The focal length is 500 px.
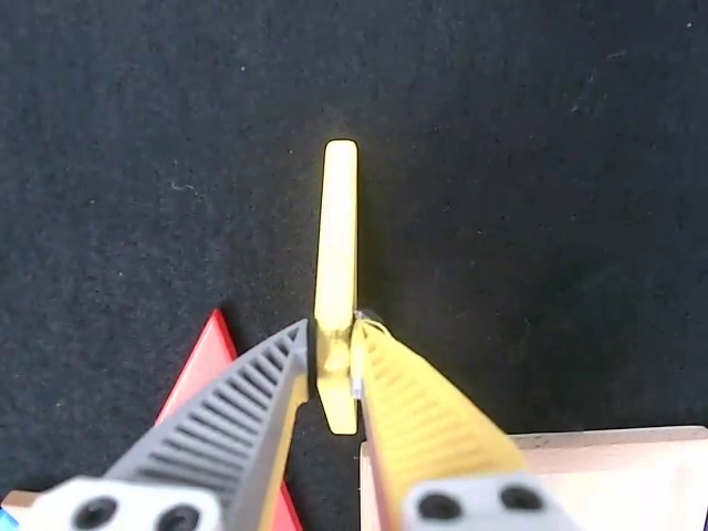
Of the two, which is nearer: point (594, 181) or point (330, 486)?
point (594, 181)

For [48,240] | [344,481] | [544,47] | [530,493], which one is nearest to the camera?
[530,493]

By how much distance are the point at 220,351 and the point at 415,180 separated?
0.07 metres

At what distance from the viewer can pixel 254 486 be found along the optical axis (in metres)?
0.08

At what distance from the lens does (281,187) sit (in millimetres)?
132

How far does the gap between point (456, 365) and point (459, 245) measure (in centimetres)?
3.7

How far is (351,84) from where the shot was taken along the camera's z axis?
0.404ft

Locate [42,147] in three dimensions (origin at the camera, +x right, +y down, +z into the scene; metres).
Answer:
(-0.077, -0.029, 0.130)

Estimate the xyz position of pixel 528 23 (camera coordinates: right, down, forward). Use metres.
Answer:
(0.043, -0.054, 0.116)

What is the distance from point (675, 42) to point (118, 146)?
137 millimetres

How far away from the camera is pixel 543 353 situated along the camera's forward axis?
0.14 metres

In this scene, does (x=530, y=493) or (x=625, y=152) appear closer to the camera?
(x=530, y=493)

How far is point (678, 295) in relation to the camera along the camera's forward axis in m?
0.14

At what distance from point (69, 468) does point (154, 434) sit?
0.09m

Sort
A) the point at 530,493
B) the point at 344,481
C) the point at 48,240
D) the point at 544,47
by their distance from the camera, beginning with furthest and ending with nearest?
the point at 344,481, the point at 48,240, the point at 544,47, the point at 530,493

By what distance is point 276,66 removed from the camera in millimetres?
123

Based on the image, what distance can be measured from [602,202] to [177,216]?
0.11m

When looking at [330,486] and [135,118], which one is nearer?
[135,118]

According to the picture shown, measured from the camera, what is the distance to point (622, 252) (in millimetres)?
133

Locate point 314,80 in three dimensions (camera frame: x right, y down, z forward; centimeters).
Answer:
(-0.7, -4.4, 12.3)

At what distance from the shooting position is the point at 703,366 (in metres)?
0.15

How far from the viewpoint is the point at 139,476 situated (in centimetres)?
7.9
